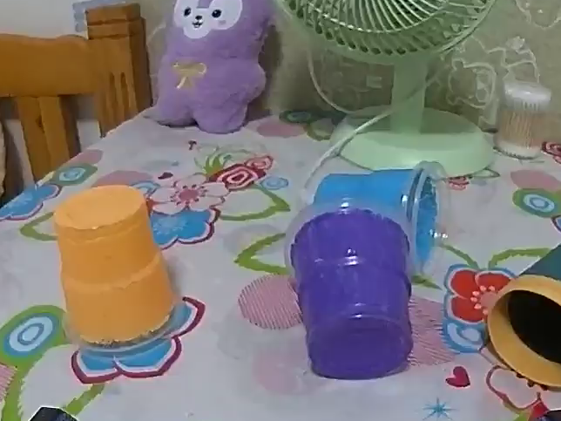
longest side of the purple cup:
9.2 cm.
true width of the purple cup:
5.9 cm.
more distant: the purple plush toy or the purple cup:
The purple plush toy.
